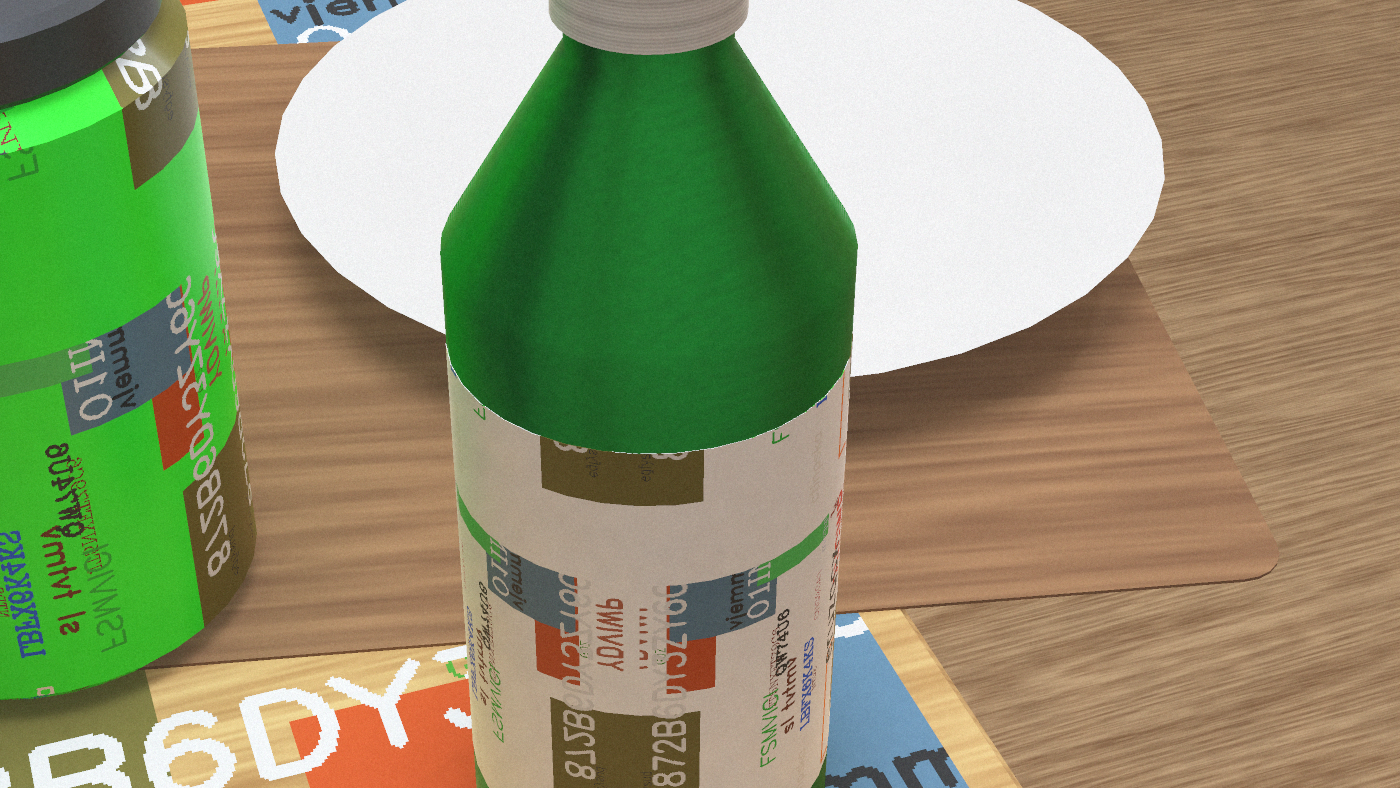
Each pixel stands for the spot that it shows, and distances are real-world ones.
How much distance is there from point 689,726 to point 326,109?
0.906 ft

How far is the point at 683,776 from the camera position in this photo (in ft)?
1.277

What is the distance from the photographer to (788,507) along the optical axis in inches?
14.36

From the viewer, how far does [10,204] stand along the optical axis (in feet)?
1.255

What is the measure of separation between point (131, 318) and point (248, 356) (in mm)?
138

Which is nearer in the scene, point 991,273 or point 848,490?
point 848,490

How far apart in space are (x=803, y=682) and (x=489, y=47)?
30.6cm

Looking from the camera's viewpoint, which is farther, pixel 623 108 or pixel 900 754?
pixel 900 754

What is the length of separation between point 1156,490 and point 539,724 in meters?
0.181

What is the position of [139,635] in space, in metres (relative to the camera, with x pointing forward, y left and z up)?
(0.447, 0.111, -0.048)

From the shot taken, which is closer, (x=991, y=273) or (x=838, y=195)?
(x=991, y=273)

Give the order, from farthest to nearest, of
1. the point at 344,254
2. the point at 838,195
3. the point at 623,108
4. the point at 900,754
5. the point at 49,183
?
1. the point at 838,195
2. the point at 344,254
3. the point at 900,754
4. the point at 49,183
5. the point at 623,108

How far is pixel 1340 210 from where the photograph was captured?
189.0cm

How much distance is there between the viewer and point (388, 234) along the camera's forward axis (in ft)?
1.859

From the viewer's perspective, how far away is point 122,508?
1.407ft

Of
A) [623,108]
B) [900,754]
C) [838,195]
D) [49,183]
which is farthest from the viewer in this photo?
[838,195]

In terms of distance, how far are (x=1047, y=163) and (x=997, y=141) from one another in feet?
0.069

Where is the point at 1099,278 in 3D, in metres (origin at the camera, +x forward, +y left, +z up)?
(0.537, -0.095, 0.027)

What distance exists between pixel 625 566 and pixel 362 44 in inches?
12.14

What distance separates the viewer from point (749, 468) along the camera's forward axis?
0.354 metres

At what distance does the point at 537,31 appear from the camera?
2.158 feet

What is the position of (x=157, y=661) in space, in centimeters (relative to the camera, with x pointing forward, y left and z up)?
(46.1, 11.1, -5.4)

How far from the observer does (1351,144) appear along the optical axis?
1.979m
